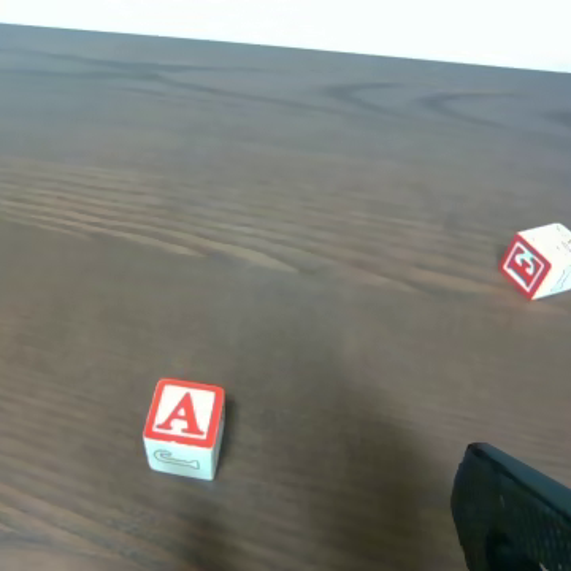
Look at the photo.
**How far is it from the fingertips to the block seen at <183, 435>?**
12.1 cm.

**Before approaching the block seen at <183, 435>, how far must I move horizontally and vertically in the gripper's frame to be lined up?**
Left 1.2 cm, then down 7.6 cm.

